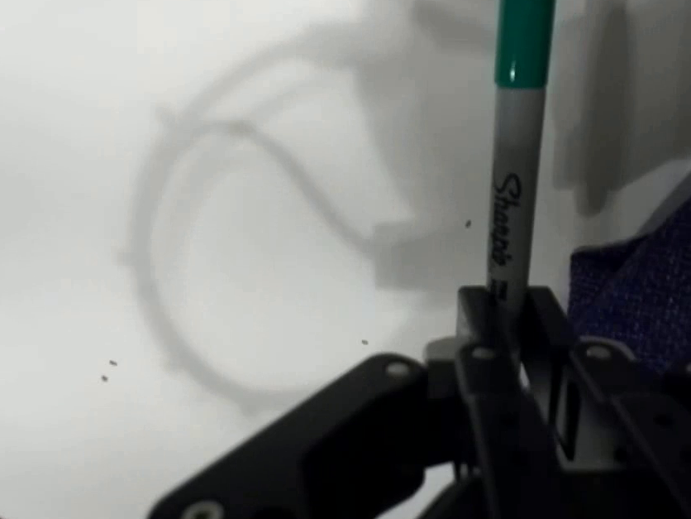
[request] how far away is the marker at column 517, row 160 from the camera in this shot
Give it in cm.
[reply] Close to 14.6 cm.
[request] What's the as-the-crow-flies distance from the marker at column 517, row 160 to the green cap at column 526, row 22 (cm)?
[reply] Around 3.1 cm.
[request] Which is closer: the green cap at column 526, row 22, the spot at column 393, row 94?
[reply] Going with the green cap at column 526, row 22.
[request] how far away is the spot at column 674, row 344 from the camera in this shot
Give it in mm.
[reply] 205 mm.
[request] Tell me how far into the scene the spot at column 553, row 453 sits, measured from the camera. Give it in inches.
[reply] 3.5 in or so.
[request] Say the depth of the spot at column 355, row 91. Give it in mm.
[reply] Roughly 220 mm from the viewpoint.
